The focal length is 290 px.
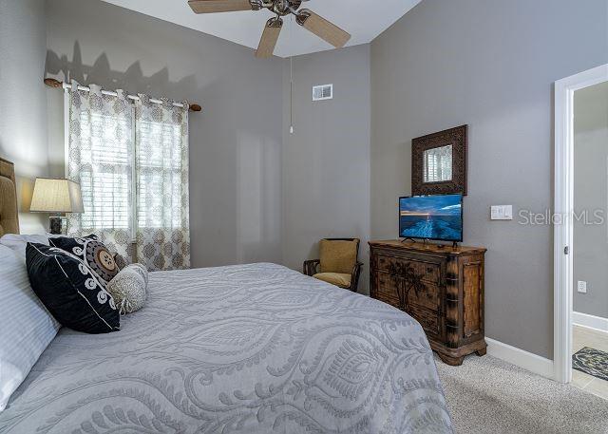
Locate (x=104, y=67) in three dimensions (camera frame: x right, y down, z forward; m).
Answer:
(-2.07, -1.55, 2.97)

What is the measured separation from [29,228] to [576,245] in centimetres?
513

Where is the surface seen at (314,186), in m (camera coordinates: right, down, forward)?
(0.15, -0.42, 3.96)

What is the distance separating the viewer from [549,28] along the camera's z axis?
6.73 feet

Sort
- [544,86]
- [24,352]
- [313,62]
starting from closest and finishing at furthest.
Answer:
[24,352] → [544,86] → [313,62]

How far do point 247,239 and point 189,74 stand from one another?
2.13m

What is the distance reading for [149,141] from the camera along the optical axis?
3.07 meters

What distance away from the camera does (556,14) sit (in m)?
2.01

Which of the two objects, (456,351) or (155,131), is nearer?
(456,351)

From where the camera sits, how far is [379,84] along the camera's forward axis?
3.66 m

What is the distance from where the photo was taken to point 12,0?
6.66 feet

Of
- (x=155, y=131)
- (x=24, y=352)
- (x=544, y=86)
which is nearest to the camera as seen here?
(x=24, y=352)

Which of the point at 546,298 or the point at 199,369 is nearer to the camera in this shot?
the point at 199,369

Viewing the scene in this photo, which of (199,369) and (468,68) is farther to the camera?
(468,68)

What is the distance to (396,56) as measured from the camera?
3387mm

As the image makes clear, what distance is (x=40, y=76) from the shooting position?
2562mm

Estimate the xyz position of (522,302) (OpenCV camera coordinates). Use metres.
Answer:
(1.70, 0.66, 2.23)

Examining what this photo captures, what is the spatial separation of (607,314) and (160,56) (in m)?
5.45

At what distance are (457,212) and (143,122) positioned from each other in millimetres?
3210

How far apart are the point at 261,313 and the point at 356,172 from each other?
9.69ft

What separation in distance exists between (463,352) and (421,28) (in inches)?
125

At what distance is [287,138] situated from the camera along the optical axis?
406 centimetres

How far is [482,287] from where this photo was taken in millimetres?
2438
